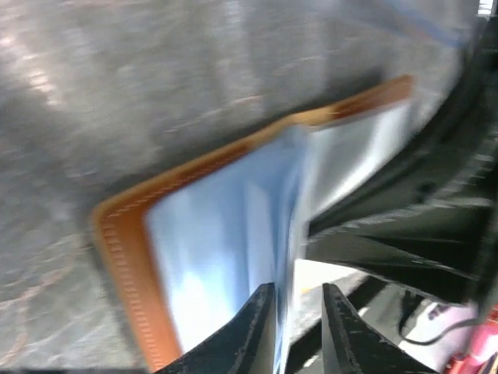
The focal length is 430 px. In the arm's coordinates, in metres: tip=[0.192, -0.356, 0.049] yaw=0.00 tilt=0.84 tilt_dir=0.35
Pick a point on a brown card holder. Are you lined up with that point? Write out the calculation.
Brown card holder: pixel (120, 230)
Spot straight below the gripper: (235, 252)
Gap right in the picture ~ -0.038 m
Gap up in the picture ~ 0.026 m
Picture right, in the arm's axes = (cos(yaw), sin(yaw)) = (cos(0.00), sin(0.00)) = (1.000, 0.000)
Picture up, in the arm's axes = (-sin(yaw), cos(yaw)) = (0.000, 1.000)
Move = gap right * picture right + gap up * picture up = -0.038 * (1.000, 0.000) + 0.026 * (0.000, 1.000) = (-0.038, 0.026) m
New position = tip + move = (0.192, -0.356) + (-0.038, 0.026) = (0.154, -0.330) m
Length of the move = sqrt((-0.038)**2 + 0.026**2) = 0.046 m
Lined up (within 0.02 m)? 0.046 >= 0.02, so no
